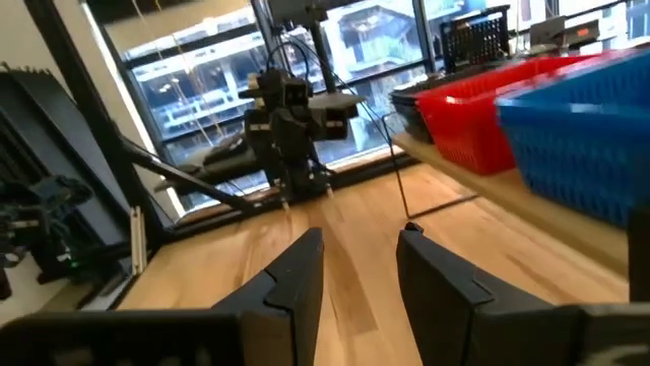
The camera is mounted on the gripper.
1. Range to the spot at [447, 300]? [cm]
Around 7.0 cm.
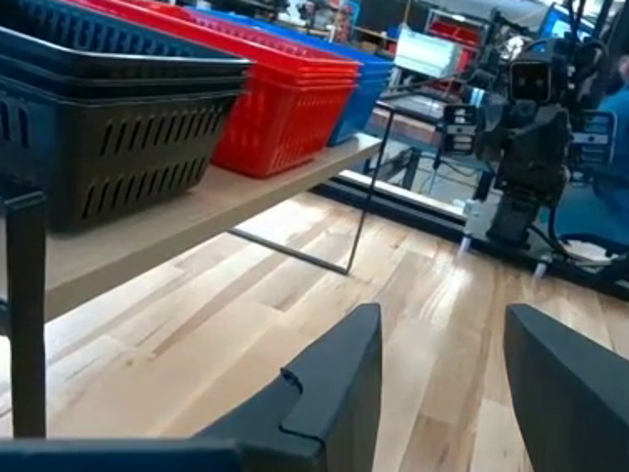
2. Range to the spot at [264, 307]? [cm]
Around 48.3 cm.
